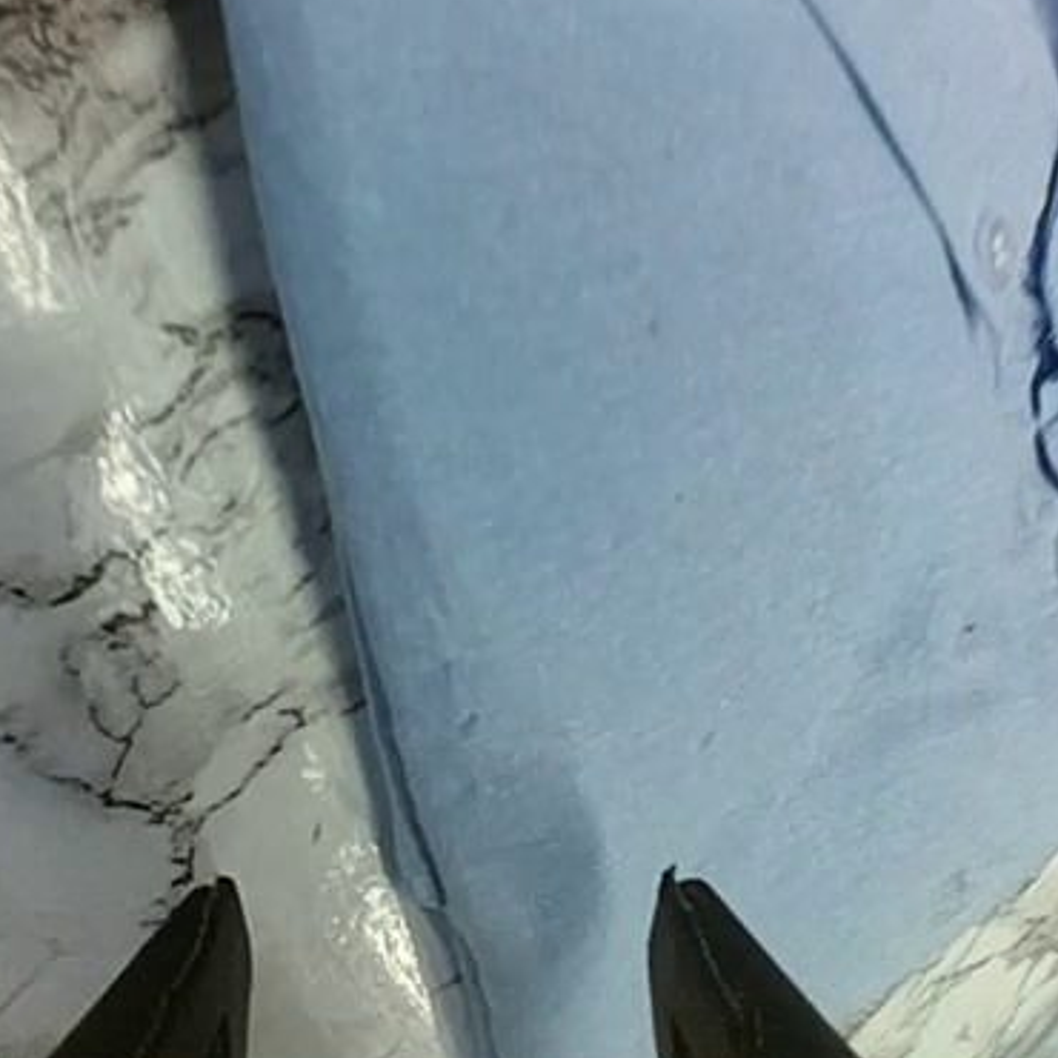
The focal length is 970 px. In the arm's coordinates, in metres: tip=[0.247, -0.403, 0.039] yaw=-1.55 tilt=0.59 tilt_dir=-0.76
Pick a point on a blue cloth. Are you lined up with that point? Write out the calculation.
Blue cloth: at (802, 356)
Where the gripper would land: (371, 848)
Gap right in the image: about 0.053 m
Gap up in the image: about 0.062 m
Image right, in the arm's axes = (cos(yaw), sin(yaw)) = (cos(-1.55), sin(-1.55)) = (0.021, -1.000)
Image up, in the arm's axes = (-sin(yaw), cos(yaw)) = (1.000, 0.021)
Move = gap right * image right + gap up * image up = 0.053 * (0.021, -1.000) + 0.062 * (1.000, 0.021) = (0.063, -0.052) m
New position = tip + move = (0.247, -0.403) + (0.063, -0.052) = (0.310, -0.455) m
Distance to move = sqrt(0.063^2 + (-0.052)^2) = 0.082 m
Lined up (within 0.02 m)? 0.082 >= 0.02, so no
